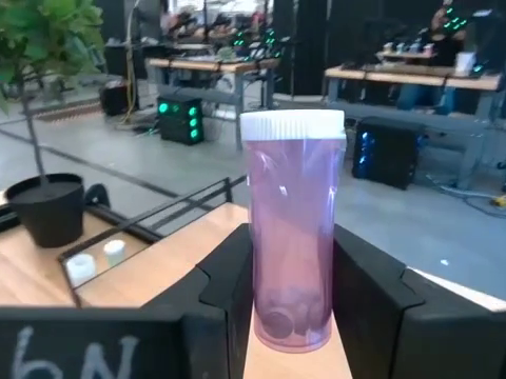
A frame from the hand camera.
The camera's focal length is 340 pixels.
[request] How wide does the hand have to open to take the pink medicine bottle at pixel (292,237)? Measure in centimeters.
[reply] 2.1
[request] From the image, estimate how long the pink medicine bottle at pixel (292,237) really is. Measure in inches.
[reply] 2.5
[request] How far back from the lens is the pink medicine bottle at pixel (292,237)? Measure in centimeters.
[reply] 8.5
